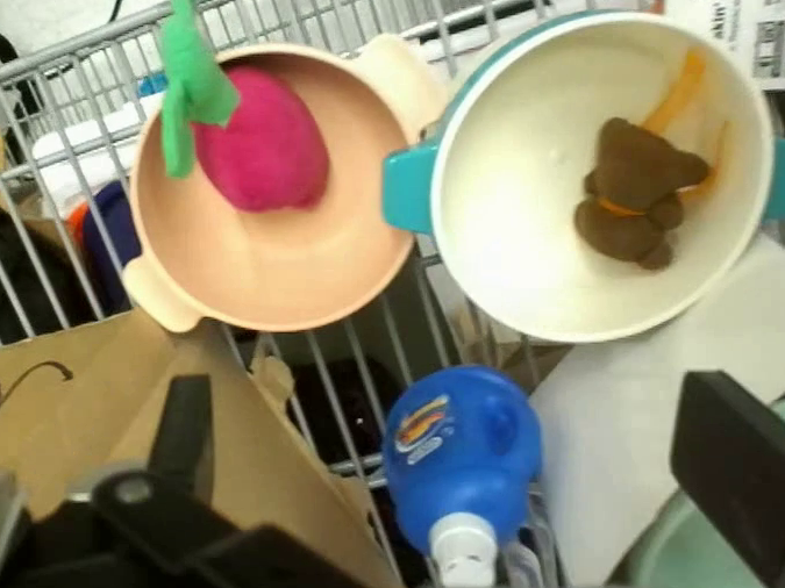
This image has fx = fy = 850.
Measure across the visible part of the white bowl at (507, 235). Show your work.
Physical size ≈ 12.2 cm
Edge pixels: (604, 14), (604, 341)
Size in pixels = 341 - 14 = 327 px
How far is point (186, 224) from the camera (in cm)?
37.2
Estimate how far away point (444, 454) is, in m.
0.366
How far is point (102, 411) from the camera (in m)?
0.311
